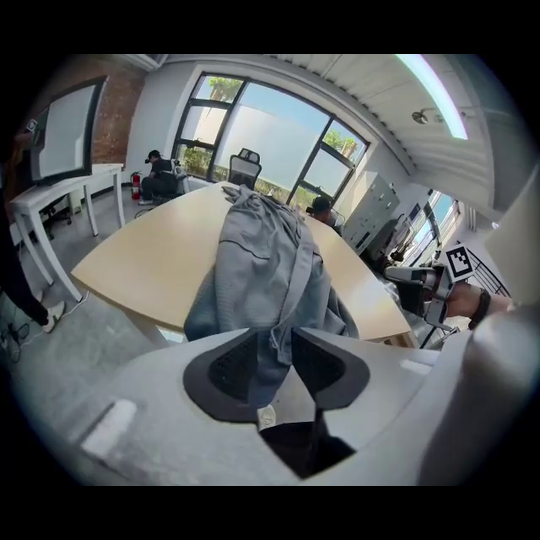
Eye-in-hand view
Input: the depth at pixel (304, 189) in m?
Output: 2.29
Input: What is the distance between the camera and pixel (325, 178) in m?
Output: 2.13
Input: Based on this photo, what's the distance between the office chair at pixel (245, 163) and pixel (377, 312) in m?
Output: 2.19
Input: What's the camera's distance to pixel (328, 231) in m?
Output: 0.89
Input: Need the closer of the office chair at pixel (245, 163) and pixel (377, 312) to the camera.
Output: pixel (377, 312)
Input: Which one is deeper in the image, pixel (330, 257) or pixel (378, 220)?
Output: pixel (378, 220)
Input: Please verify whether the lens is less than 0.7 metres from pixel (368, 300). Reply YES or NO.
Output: YES.
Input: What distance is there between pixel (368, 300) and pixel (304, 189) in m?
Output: 2.56
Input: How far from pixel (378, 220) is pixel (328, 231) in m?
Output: 2.02
